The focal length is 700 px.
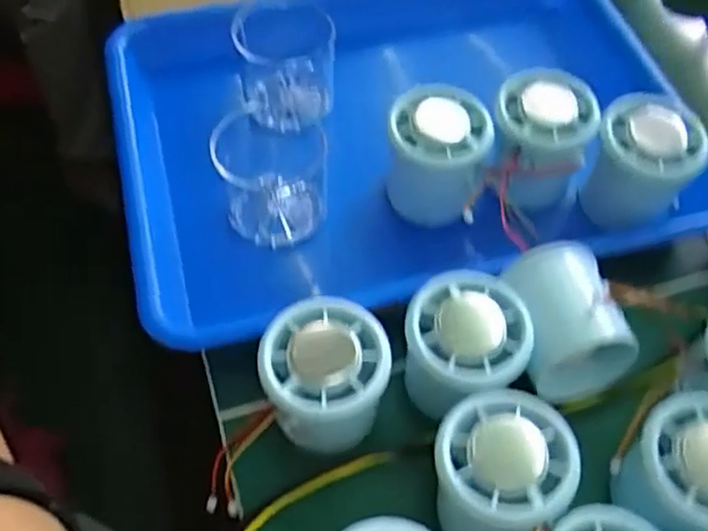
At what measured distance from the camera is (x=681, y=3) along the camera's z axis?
0.612 m

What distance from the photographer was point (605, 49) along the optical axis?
0.499m

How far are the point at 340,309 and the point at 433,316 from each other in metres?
0.043

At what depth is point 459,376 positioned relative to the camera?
11.68 inches

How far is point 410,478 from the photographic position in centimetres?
32.4

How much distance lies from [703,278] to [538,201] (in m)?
0.103

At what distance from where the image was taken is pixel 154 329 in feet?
1.095

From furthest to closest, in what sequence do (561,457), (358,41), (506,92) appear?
(358,41)
(506,92)
(561,457)

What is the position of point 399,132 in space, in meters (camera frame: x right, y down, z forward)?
(0.024, -0.069, 0.367)

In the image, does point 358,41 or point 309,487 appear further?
point 358,41

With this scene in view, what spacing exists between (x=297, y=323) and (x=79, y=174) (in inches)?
43.04

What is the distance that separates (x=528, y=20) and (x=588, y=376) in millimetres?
287

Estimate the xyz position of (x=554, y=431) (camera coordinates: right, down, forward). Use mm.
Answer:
(82, 68, 280)

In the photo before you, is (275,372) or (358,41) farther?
(358,41)

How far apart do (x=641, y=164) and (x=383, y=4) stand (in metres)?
0.221

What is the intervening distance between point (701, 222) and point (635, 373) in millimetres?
94

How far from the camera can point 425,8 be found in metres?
0.496

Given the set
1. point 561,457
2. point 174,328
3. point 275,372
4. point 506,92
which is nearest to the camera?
point 561,457

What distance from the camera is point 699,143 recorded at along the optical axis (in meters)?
0.365

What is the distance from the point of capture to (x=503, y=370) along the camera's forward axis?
11.79 inches

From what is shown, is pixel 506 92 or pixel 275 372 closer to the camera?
pixel 275 372

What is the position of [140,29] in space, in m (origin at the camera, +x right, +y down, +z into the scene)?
(-0.136, -0.150, 0.458)

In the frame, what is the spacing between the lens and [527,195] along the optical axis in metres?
0.399
